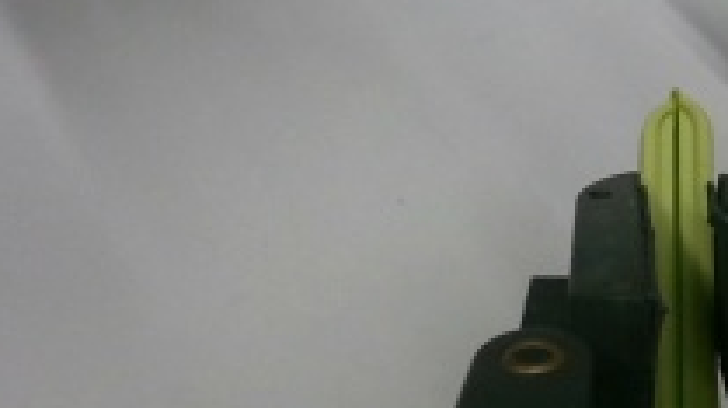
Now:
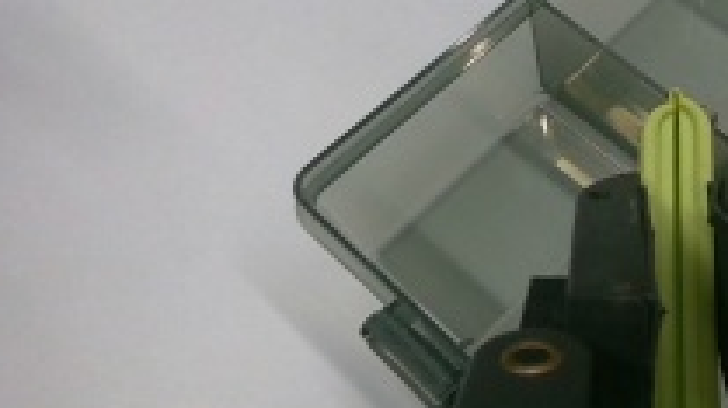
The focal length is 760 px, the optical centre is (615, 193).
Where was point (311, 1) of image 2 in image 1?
out of view
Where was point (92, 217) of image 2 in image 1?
out of view
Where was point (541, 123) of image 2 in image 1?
out of view
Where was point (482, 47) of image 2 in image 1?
out of view
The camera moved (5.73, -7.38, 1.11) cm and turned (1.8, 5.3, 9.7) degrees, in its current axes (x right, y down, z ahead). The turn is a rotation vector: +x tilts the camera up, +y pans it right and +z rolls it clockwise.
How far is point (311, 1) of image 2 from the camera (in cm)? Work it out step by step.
Same point in image 1: out of view, so can't triangulate
Depth ≈ 21.4 cm
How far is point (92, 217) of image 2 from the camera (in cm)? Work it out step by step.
Same point in image 1: out of view, so can't triangulate
Depth ≈ 18.5 cm
